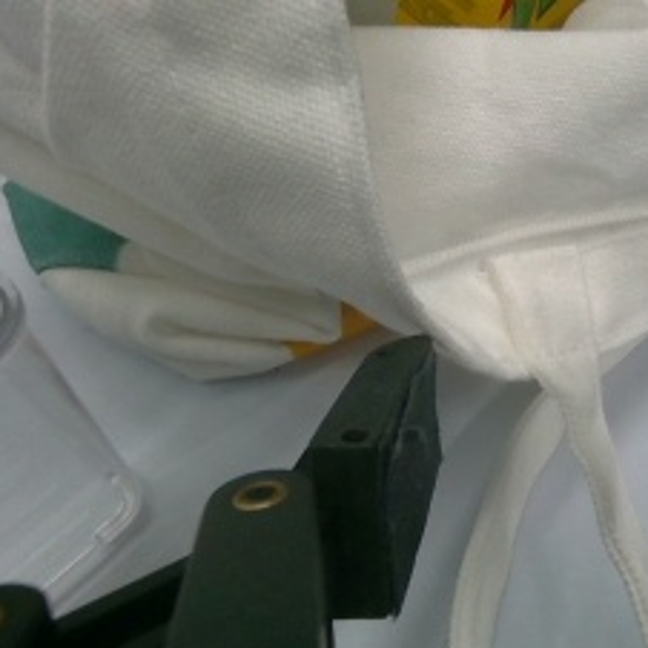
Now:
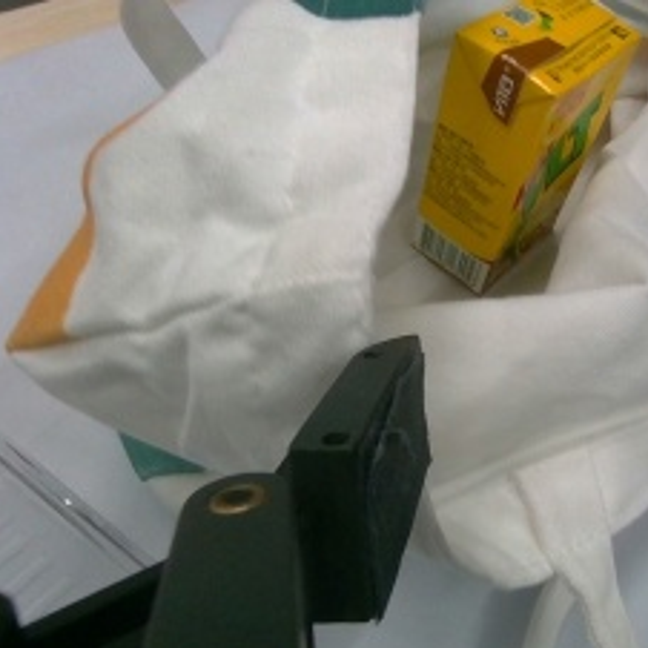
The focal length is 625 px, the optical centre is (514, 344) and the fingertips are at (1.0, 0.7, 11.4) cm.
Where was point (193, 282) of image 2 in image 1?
out of view
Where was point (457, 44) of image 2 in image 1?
out of view
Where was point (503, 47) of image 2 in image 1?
out of view
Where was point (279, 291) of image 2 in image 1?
out of view
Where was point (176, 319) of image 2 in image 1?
out of view
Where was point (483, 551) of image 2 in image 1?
[449, 332]
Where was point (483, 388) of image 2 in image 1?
[454, 132]
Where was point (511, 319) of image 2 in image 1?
[497, 48]
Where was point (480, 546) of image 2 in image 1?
[446, 327]
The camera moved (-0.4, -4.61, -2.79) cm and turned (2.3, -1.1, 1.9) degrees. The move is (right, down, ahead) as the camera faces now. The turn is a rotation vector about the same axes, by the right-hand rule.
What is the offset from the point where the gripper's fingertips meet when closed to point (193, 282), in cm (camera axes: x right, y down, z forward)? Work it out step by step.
Same point in image 1: out of view, so can't triangulate
Depth ≈ 12.3 cm
Right of the camera = (x - centre x) · depth / focal length = (193 - 514) · 12.3 / 625 = -6.3 cm
Down from the camera = (y - centre y) · depth / focal length = (282 - 344) · 12.3 / 625 = -1.2 cm
From the fingertips = (right, down, depth) - fingertips = (-6.3, -1.2, 12.3) - (1.0, 0.7, 11.4) = (-7.3, -1.9, 0.9) cm
Is that point where the fingertips would close? no
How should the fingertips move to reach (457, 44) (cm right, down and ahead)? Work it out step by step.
Same point in image 1: out of view, so can't triangulate
Depth ≈ 20.4 cm
Right of the camera = (x - centre x) · depth / focal length = (457 - 514) · 20.4 / 625 = -1.9 cm
Down from the camera = (y - centre y) · depth / focal length = (44 - 344) · 20.4 / 625 = -9.8 cm
From the fingertips = (right, down, depth) - fingertips = (-1.9, -9.8, 20.4) - (1.0, 0.7, 11.4) = (-2.9, -10.5, 9.0) cm
Is that point where the fingertips would close? no
